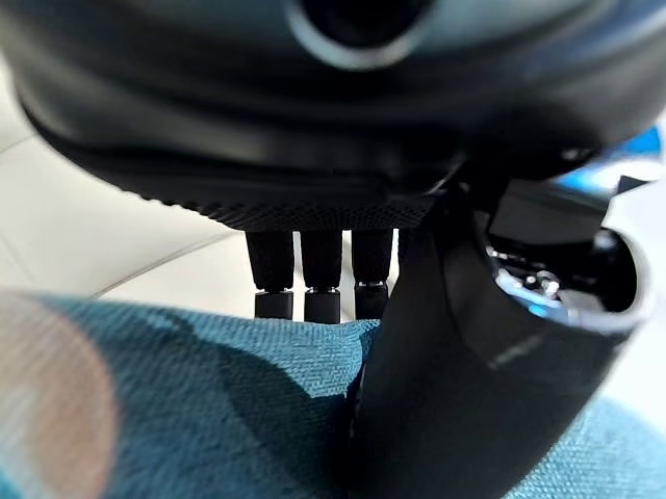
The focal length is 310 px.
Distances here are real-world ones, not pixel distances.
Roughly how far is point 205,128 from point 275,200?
0.021 meters

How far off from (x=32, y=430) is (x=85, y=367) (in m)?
0.013

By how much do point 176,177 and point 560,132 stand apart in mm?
72

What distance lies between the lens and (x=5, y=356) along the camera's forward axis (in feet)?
0.200

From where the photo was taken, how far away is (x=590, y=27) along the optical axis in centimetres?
4.0

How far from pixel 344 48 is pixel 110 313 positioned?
0.232 feet

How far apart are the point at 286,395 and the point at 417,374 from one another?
3.2 cm

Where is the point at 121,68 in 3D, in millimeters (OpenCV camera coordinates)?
(-32, -27, 44)

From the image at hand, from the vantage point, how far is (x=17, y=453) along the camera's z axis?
54 millimetres

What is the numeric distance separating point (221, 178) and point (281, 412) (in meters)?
0.054

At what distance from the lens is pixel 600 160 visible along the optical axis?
0.187ft

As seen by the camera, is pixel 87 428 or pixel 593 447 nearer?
pixel 87 428

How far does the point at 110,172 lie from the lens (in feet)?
0.205

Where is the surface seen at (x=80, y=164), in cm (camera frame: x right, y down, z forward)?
(-5.3, -1.9, 6.2)

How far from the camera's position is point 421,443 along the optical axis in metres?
0.068

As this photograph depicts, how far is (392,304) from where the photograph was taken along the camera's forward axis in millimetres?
73

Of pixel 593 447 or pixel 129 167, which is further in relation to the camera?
pixel 593 447

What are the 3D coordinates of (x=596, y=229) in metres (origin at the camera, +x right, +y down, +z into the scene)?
(0.046, -0.006, 0.059)

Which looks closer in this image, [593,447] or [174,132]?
[174,132]

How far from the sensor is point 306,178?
65 mm

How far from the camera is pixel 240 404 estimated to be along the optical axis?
7.0 centimetres
